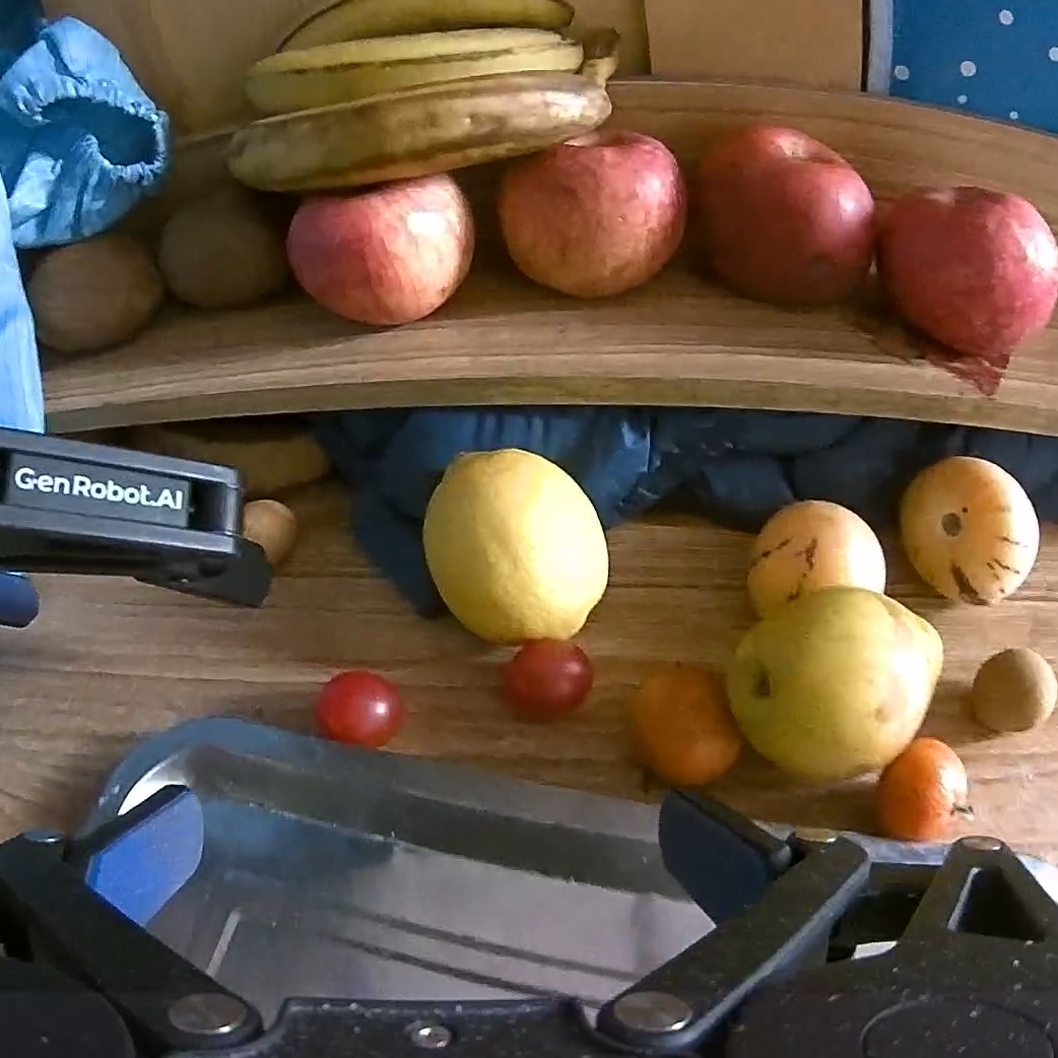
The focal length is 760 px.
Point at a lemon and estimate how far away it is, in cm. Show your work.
Position in the image: (515, 546)
Endpoints: (506, 450), (523, 641)
Size in the image = sqrt((523 - 506)^2 + (641 - 450)^2) = 192 px
Real size: about 5.6 cm
Distance = focal length * real size / size in the image = 760 * 5.6 / 192 = 22.2 cm
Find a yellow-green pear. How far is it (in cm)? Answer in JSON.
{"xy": [831, 683], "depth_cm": 16.4}
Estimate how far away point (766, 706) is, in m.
0.17
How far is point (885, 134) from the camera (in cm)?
21.3
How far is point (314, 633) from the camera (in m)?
0.26
